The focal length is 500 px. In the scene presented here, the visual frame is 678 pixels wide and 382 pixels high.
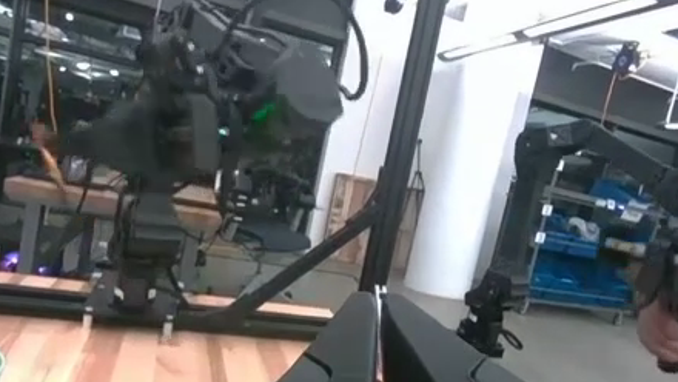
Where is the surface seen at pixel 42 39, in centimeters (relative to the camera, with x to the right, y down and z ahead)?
(-215.7, -109.8, 371.4)

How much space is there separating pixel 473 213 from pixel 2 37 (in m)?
3.752

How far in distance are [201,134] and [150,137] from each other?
0.182 ft

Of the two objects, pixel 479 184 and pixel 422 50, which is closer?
pixel 422 50

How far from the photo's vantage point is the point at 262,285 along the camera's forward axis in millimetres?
775

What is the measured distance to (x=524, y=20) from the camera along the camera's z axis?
3.551 m

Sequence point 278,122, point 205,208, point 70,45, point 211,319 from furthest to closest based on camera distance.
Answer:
point 70,45 → point 205,208 → point 211,319 → point 278,122

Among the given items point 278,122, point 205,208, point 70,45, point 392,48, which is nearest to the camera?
point 278,122

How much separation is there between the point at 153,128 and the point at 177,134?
0.071 ft

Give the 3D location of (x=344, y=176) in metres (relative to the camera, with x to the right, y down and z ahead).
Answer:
(0.051, -0.128, 4.689)

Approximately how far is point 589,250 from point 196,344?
14.715 ft

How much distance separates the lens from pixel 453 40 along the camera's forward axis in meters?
3.962

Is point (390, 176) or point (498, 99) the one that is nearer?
point (390, 176)

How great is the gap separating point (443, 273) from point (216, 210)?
2.554 m

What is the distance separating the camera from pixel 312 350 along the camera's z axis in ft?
0.243

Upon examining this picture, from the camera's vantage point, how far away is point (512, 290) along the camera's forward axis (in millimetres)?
870

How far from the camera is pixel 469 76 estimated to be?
4.026 metres

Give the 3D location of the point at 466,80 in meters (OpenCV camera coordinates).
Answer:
(1.011, -0.869, 4.032)

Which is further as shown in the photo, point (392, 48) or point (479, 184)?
point (392, 48)

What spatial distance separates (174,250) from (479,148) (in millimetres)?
3585

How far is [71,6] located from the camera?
12.308 feet

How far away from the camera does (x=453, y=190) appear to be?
4.078 meters

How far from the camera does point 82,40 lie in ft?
12.340
